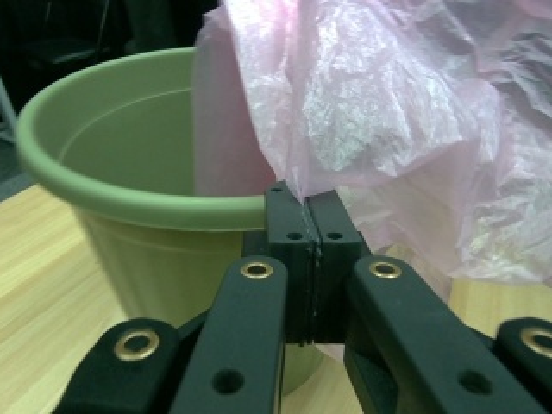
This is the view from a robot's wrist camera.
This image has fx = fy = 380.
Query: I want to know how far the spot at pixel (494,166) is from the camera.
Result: 14.0 cm
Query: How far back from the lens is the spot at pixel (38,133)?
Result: 18.1 cm
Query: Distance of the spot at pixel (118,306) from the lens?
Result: 33.2 cm
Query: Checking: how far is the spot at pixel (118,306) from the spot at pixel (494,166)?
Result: 31.2 cm
